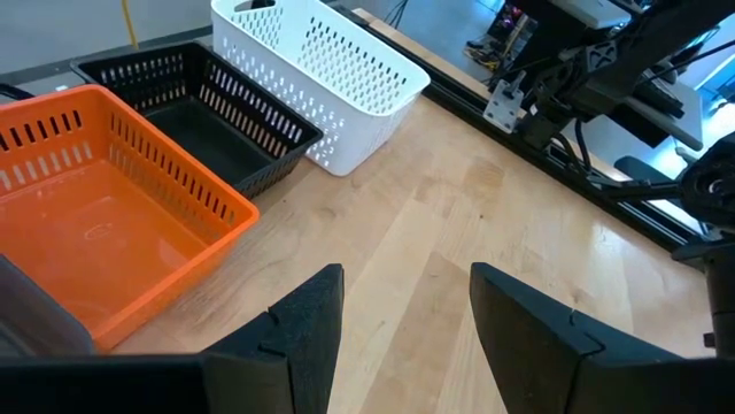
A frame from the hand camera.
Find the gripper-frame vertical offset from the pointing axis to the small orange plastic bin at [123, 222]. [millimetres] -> down: 40 millimetres
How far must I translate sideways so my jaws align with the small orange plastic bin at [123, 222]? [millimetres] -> left: 182 millimetres
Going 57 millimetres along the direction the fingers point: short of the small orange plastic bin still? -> yep
